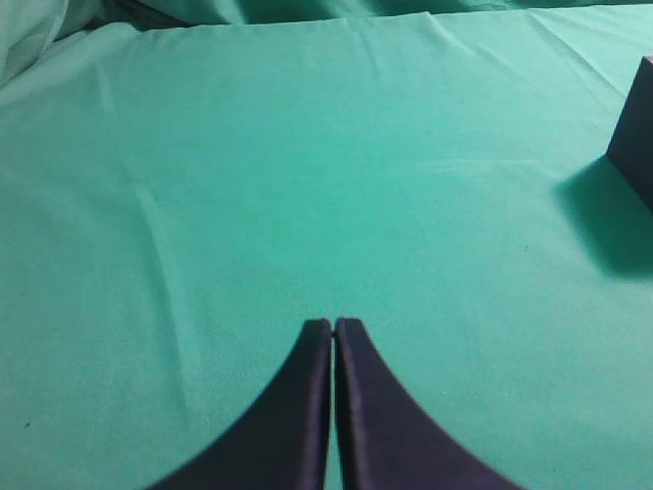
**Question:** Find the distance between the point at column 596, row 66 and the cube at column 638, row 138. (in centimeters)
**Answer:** 18.7

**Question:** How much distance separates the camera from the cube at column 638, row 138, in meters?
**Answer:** 0.352

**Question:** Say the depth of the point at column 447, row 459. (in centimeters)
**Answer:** 6.5

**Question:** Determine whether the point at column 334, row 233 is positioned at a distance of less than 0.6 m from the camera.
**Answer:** yes

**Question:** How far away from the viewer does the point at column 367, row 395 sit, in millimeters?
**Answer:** 83

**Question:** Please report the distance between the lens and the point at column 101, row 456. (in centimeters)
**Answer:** 23.8

